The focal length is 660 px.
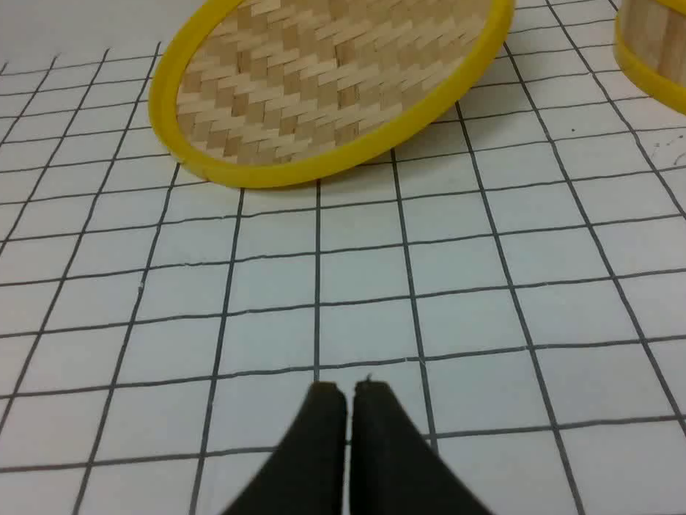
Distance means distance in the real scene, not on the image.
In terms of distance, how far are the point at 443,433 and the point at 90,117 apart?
35.2cm

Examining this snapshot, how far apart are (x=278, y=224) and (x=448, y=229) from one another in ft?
0.306

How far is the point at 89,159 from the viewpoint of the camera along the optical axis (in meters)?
0.435

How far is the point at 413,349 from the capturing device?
0.294 metres

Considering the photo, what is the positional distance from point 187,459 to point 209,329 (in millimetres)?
69

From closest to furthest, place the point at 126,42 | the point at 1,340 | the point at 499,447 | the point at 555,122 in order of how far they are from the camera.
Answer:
the point at 499,447
the point at 1,340
the point at 555,122
the point at 126,42

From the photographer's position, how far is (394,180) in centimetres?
38.7

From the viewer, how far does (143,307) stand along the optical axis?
1.081 feet

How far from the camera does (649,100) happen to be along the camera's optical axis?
0.421m

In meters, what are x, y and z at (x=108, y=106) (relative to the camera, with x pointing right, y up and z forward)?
(-0.172, 0.110, 0.485)

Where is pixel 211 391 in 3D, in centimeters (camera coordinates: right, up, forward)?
(-5.7, -5.8, 28.8)

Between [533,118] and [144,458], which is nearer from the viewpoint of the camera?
[144,458]

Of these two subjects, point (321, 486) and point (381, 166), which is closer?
point (321, 486)

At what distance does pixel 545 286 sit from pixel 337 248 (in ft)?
0.348

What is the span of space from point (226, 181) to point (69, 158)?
0.406 ft

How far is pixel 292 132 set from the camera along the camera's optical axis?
406mm

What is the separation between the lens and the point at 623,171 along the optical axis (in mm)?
371

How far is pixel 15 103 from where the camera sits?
503 mm

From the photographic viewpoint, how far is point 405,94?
1.264 ft

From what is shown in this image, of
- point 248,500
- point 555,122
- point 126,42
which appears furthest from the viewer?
point 126,42

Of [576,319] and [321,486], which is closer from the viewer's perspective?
[321,486]

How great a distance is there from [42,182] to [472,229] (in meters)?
0.270

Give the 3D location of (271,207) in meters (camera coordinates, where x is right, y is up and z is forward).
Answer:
(-0.041, 0.029, 0.379)
